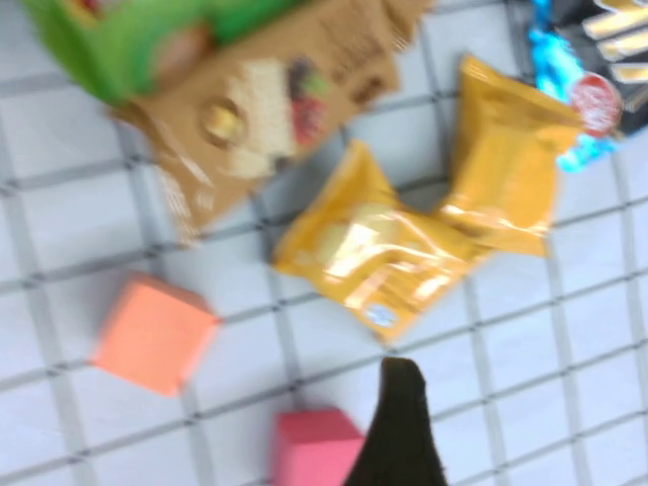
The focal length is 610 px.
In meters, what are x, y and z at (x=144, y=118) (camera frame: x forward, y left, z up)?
(0.226, 0.065, 0.049)

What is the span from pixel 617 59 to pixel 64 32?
25.2 centimetres

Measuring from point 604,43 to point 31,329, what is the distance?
298 millimetres

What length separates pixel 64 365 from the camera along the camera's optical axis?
26.9 cm

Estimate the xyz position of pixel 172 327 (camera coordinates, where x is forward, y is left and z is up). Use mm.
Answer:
(247, 59, -31)

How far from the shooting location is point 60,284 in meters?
0.266

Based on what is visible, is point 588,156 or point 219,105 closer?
point 219,105

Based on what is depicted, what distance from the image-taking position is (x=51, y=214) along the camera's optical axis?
0.865ft

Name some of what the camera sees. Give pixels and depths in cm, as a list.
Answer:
- orange cube (153, 334): 24.5 cm
- pink cube (313, 451): 26.5 cm

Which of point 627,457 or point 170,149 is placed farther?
point 627,457

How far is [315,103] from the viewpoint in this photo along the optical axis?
0.253 metres

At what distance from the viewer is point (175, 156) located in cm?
23.0

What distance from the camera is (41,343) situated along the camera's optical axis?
0.265 metres

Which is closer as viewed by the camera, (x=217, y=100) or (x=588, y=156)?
(x=217, y=100)

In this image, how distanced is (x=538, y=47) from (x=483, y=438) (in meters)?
0.209

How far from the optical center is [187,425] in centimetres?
28.7

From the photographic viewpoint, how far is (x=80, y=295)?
269 millimetres

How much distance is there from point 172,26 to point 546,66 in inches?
7.57
